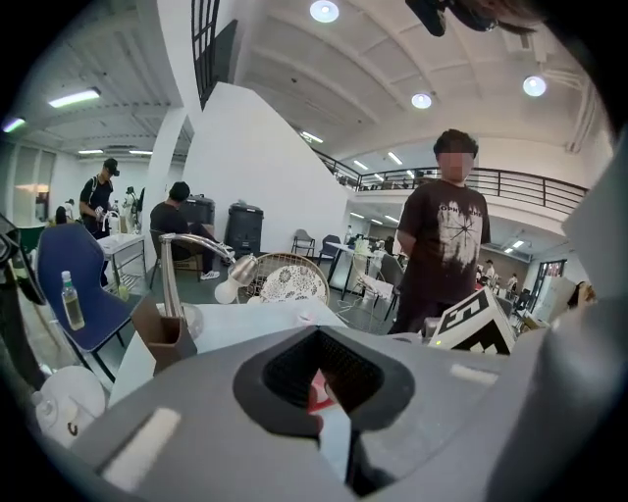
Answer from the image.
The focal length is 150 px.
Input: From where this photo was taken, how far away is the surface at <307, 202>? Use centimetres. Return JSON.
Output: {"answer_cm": 335}
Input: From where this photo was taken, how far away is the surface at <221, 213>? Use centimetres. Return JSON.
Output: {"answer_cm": 241}
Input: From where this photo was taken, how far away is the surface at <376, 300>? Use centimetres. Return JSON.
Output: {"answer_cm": 202}
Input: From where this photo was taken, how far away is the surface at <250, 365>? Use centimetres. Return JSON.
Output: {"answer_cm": 5}
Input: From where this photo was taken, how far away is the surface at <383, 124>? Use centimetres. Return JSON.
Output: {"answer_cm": 402}
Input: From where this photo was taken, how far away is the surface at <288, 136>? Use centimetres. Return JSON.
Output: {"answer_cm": 276}
